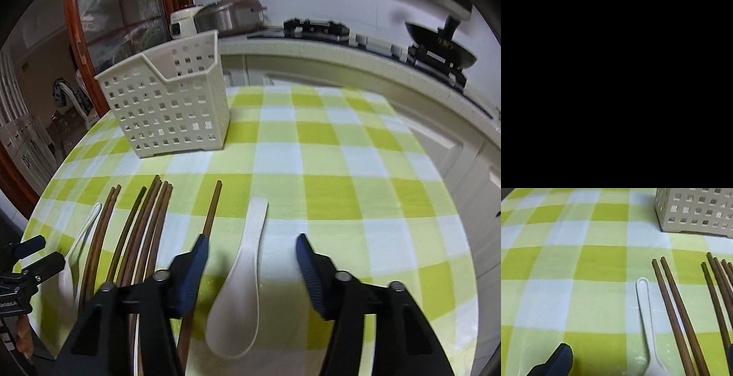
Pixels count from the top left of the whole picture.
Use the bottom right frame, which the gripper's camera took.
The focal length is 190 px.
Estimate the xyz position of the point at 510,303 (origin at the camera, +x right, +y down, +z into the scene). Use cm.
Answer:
(-12.0, 2.1, 18.3)

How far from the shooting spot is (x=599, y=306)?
0.18m

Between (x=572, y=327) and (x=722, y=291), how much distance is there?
0.538ft

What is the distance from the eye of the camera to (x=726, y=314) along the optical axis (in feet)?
0.56

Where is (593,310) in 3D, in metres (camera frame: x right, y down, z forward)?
(-0.023, 0.027, 0.177)

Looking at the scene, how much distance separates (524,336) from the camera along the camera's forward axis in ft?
0.53

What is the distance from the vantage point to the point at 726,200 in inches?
7.95

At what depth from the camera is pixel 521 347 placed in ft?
0.50

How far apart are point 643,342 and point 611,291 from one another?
6.2 centimetres

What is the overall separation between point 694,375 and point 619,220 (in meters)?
0.23

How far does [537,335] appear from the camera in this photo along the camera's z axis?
16.1 cm

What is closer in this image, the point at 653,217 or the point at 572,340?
the point at 572,340

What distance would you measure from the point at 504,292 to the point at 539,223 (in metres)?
0.13

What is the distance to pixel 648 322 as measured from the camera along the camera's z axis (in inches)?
6.60

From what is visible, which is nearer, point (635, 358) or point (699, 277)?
point (635, 358)

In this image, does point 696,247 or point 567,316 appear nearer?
point 567,316

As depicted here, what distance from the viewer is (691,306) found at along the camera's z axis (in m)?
0.18
